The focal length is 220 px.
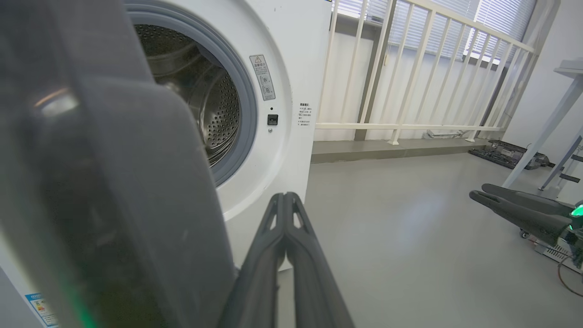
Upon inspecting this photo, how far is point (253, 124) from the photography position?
1.432 ft

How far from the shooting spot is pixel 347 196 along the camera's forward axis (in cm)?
107.3

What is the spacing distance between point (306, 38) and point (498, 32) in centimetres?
185.7

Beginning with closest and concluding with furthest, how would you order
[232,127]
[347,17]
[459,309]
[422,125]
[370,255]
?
[232,127]
[459,309]
[370,255]
[347,17]
[422,125]

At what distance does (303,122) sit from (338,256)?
0.487 metres

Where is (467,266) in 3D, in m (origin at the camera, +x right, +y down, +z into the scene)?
(0.592, 0.358, 0.733)

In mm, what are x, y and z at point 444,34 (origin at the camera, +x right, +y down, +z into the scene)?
(933, -764, 1321)

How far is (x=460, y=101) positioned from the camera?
1.630 m

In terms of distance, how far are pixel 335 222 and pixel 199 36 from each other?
2.513 ft

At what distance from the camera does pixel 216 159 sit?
0.453 meters

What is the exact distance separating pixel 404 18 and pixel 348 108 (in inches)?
23.05

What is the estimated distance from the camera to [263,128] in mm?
451

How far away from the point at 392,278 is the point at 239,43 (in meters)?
0.733

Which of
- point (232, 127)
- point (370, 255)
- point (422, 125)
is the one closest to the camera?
point (232, 127)

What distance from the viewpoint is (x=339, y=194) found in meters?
1.082

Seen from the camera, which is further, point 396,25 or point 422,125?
point 422,125

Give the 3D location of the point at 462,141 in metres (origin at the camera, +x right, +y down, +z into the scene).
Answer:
(1.406, -0.152, 1.802)

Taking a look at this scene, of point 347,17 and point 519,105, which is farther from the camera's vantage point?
point 519,105

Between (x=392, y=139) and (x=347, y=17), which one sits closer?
(x=347, y=17)

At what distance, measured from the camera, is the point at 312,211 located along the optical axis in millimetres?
939

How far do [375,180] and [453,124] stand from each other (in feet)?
3.215

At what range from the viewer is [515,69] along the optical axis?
162.0 cm

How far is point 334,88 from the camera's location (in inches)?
53.59
